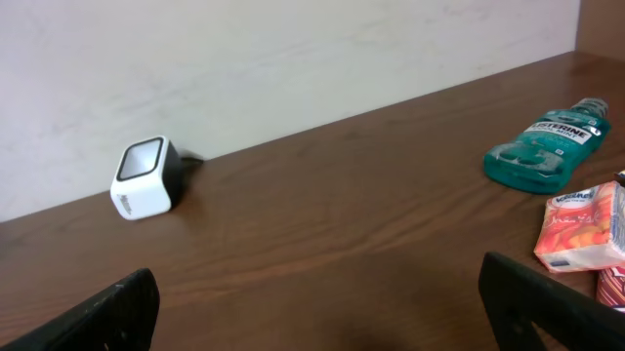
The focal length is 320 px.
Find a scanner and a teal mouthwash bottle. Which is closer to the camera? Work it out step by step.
Scanner: at (145, 177), depth ≈ 47.4 cm
Teal mouthwash bottle: at (545, 144), depth ≈ 32.7 cm
Depths: 32.7 < 47.4
Closer to the camera: teal mouthwash bottle
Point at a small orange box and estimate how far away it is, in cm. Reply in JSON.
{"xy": [584, 229], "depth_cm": 23.2}
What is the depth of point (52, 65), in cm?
50.8
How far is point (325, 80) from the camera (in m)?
0.570
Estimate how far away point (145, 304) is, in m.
0.084
